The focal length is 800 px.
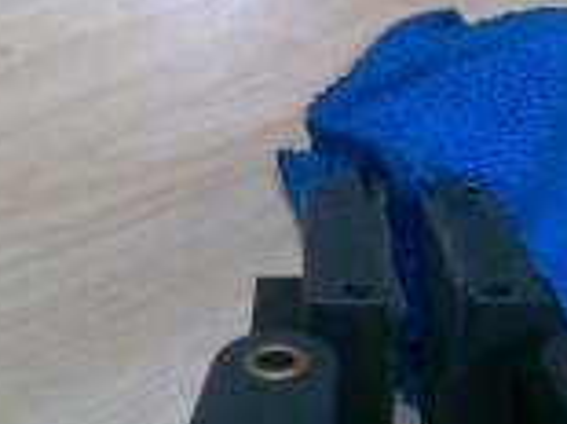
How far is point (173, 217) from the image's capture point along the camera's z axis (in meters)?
0.21

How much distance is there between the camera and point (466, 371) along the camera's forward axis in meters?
0.08

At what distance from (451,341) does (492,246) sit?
0.01 meters

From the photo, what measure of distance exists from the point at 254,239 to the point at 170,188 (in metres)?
0.03

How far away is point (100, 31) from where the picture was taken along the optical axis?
244 mm

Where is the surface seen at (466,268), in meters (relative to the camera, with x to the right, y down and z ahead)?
(0.019, 0.006, 0.083)

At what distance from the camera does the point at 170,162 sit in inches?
8.50

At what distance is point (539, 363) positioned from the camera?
7.2cm

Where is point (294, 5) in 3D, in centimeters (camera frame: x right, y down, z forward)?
(0.4, -6.7, 25.7)

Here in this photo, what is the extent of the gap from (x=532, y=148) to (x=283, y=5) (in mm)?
139

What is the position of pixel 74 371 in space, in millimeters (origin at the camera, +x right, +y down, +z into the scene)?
(-46, 35, 180)

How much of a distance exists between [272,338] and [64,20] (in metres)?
0.20

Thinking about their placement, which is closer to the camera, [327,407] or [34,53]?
[327,407]

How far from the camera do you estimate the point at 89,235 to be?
0.659ft

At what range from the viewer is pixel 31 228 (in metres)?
0.20

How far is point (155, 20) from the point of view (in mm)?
249

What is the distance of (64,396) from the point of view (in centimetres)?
17.6

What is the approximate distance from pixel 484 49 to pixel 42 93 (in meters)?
0.14

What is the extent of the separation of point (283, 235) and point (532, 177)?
0.08 metres
